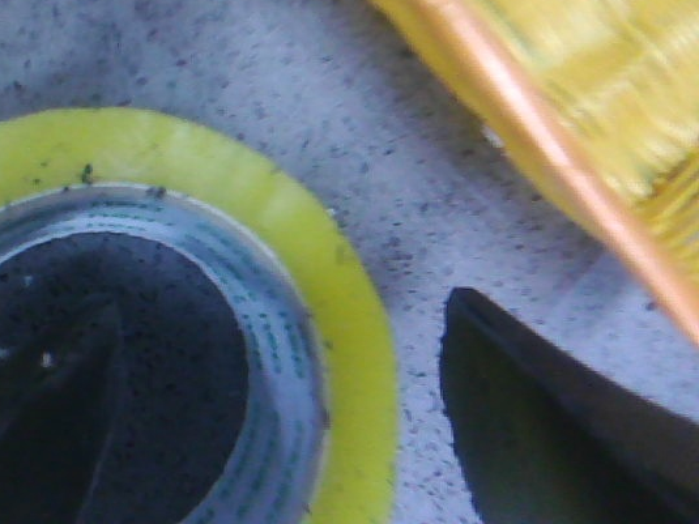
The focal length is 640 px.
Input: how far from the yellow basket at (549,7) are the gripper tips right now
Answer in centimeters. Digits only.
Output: 15.8
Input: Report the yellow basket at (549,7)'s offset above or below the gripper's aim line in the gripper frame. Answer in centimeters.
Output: up by 5.2
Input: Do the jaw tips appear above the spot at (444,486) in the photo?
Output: yes
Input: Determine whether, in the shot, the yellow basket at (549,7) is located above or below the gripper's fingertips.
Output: above
